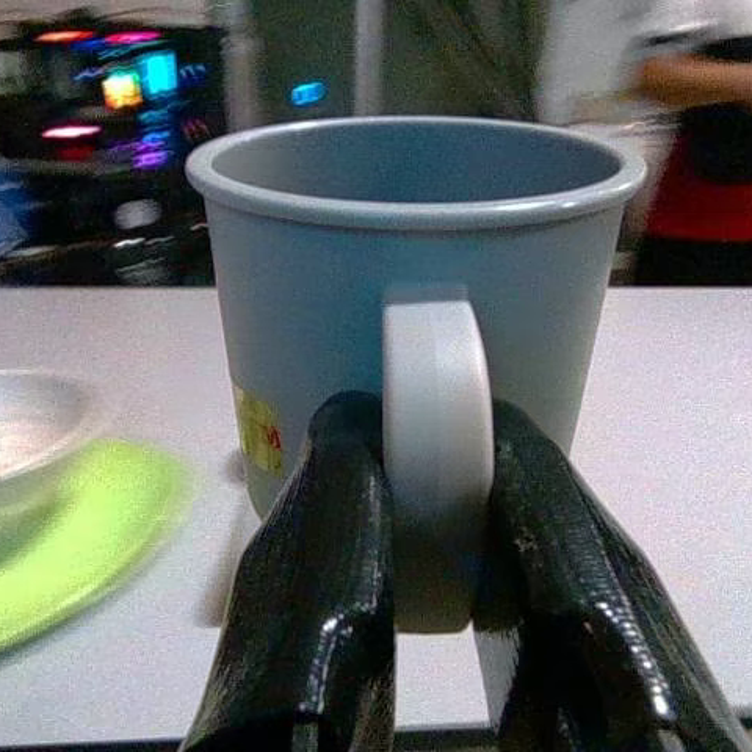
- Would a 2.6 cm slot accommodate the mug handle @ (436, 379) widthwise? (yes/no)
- yes
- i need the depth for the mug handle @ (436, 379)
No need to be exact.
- around 3 in
